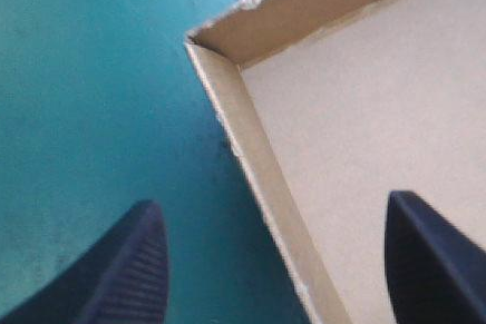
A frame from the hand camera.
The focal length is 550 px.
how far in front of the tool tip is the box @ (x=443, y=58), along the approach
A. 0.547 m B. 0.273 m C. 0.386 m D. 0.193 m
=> D
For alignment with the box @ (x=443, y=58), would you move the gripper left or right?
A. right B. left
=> A
